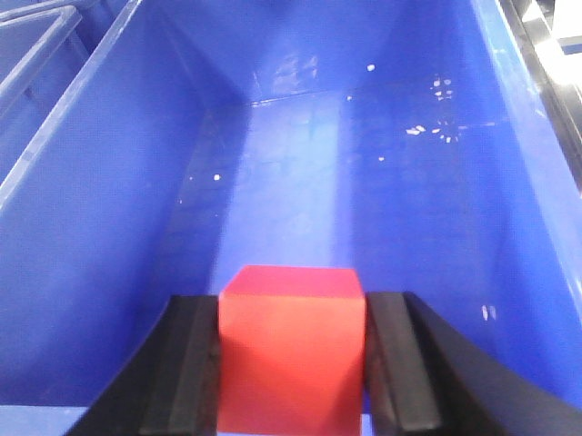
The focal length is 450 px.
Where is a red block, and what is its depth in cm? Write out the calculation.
Position in the image: (292, 322)
Opposite edges: (222, 349), (362, 353)
Size in the image = sqrt((362 - 222)**2 + (353 - 349)**2) = 140 px
True size ~ 3.1 cm
Distance = focal length * true size / size in the image = 450 * 3.1 / 140 = 10.0 cm
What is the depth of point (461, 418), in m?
0.071
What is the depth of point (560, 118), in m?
0.452
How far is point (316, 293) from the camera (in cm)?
10.3
